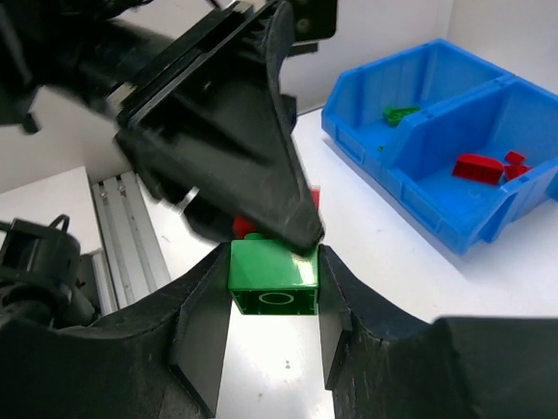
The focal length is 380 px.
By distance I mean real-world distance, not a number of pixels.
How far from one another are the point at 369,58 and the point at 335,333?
759mm

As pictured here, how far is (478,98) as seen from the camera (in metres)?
0.502

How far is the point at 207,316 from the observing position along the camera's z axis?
0.327 ft

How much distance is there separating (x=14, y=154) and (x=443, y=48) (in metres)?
0.691

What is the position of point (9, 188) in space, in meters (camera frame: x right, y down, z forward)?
(-0.427, -0.034, 0.602)

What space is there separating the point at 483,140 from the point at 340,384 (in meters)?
0.608

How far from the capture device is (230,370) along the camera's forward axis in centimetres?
39.9

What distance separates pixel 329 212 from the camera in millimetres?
531

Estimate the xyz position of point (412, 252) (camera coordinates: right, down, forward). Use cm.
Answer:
(16.9, 5.5, 47.5)

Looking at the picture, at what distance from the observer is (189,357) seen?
0.269ft

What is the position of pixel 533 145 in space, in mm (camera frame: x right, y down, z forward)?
(370, -92, 533)

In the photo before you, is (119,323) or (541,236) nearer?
(119,323)

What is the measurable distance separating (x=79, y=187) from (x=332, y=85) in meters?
0.493

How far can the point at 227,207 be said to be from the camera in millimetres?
143

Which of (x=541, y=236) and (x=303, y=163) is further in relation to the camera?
(x=303, y=163)

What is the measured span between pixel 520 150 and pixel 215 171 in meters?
0.568

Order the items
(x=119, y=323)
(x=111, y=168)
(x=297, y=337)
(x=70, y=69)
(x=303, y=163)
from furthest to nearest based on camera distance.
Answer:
(x=111, y=168)
(x=303, y=163)
(x=297, y=337)
(x=70, y=69)
(x=119, y=323)

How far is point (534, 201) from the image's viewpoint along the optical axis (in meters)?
0.475

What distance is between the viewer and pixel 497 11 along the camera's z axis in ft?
2.219

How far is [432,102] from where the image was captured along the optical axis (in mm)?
671

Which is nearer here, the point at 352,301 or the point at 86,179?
the point at 352,301

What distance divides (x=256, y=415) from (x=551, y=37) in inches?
28.49

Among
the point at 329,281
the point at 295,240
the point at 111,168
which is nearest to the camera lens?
the point at 329,281
